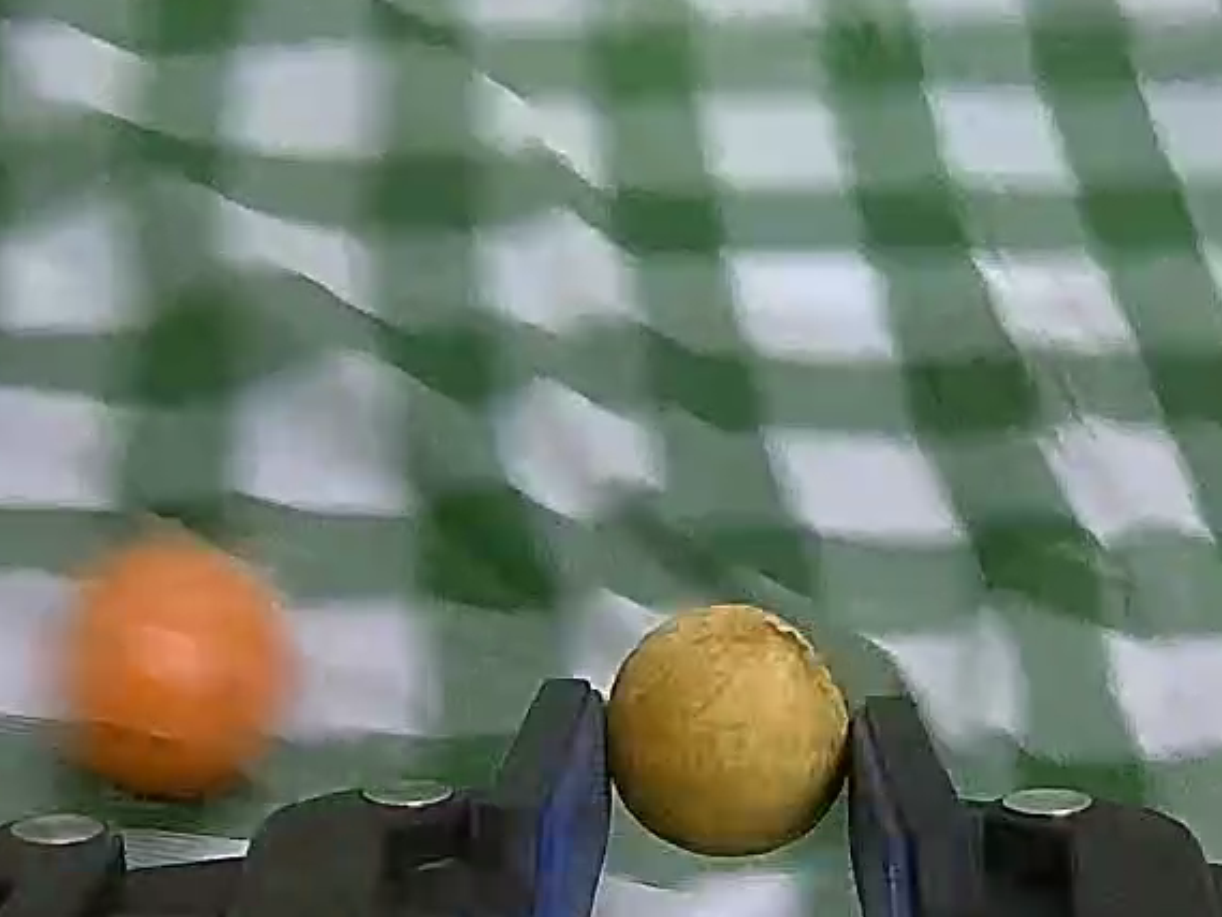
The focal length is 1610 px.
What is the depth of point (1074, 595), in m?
0.30
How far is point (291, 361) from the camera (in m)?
0.32
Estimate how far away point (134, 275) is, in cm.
33.7
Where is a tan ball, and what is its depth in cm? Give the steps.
Position in the image: (731, 731)
Edges: (606, 732), (849, 732)
Size in the image = 849 - 606 = 243 px
Actual size ≈ 2.1 cm
Depth = focal length * actual size / size in the image = 1610 * 2.1 / 243 = 13.9 cm
